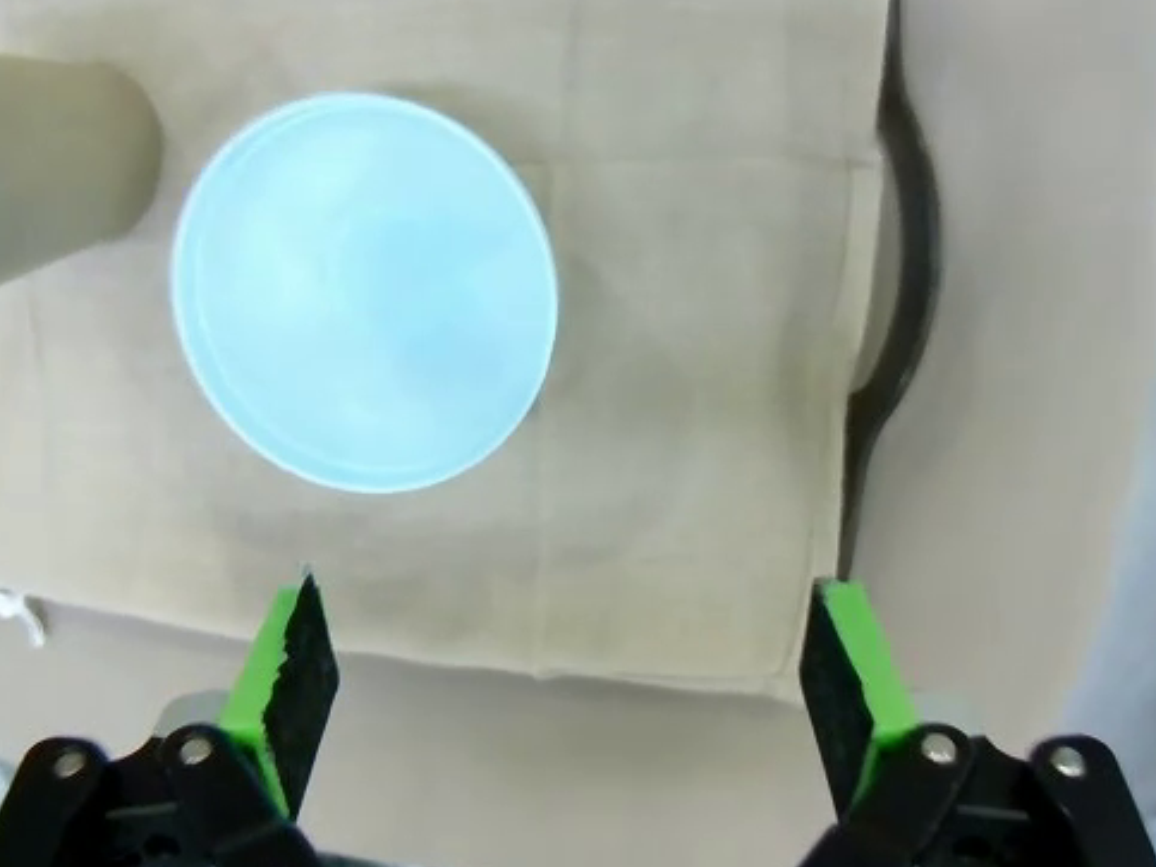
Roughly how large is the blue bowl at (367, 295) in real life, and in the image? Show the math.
Physical size: about 11.4 cm
Edge pixels: (364, 94), (364, 492)
Size in the image = 492 - 94 = 398 px
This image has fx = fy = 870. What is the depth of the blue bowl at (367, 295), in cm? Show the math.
Depth = focal length * physical size / size in the image = 870 * 11.4 / 398 = 24.9 cm
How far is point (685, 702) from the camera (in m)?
0.330
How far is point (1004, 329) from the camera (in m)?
0.275
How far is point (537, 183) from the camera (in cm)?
27.2
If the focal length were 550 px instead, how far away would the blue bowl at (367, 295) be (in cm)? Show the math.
Depth = focal length * physical size / size in the image = 550 * 11.4 / 398 = 15.8 cm
